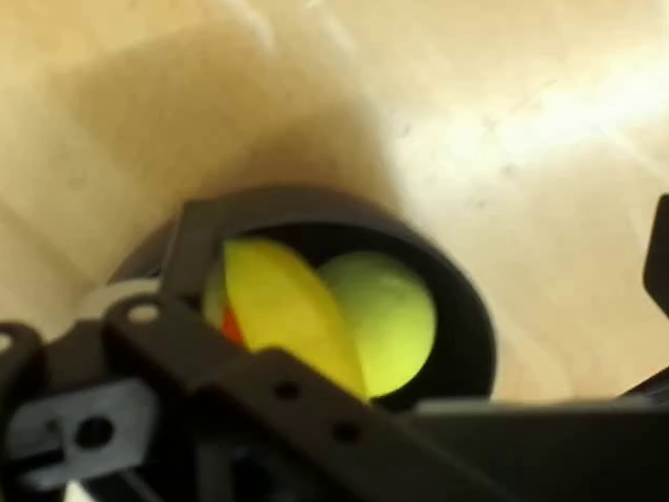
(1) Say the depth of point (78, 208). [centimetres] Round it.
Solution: 31 centimetres.
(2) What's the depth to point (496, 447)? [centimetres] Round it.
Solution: 9 centimetres.
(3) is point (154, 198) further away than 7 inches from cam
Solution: Yes.
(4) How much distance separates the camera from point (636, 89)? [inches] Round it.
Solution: 13 inches.
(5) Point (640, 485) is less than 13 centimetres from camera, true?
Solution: Yes.
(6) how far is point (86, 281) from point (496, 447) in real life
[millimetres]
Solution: 263 millimetres.
